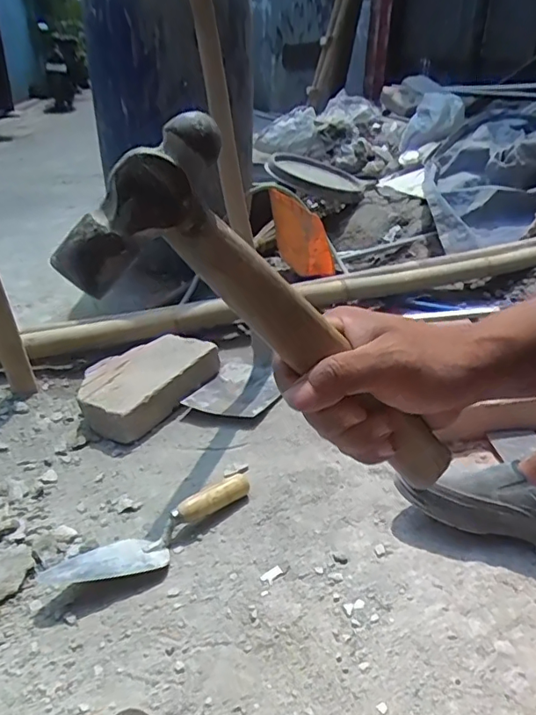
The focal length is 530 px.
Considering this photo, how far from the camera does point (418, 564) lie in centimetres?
65.4

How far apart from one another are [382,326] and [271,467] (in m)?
0.628

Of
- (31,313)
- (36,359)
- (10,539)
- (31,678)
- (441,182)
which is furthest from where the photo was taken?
(441,182)

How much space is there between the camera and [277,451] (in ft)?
3.037

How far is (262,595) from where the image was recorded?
642 mm

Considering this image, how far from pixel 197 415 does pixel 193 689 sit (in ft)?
1.887

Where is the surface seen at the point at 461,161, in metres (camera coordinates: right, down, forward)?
(0.805, -0.816, 2.211)

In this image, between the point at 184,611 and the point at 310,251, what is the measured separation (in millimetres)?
1183

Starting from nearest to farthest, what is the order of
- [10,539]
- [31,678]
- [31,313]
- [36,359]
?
[31,678] → [10,539] → [36,359] → [31,313]

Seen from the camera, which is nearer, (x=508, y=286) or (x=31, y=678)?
(x=31, y=678)

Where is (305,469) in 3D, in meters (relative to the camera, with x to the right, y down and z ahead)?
(0.060, 0.181, 0.862)

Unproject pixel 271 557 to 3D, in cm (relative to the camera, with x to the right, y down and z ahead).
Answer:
(0.4, 26.2, 69.9)

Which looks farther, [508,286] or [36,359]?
[508,286]

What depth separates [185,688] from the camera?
532 mm

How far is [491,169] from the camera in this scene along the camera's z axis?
2.012 m

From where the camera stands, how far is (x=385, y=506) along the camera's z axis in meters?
0.763

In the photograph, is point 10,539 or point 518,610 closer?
point 518,610

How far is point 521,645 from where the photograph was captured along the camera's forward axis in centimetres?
54.3

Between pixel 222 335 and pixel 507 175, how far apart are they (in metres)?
1.358

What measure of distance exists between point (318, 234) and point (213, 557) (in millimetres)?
1098

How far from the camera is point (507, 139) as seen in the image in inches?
91.80

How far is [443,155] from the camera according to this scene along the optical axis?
230.7cm

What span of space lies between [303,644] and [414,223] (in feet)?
5.677
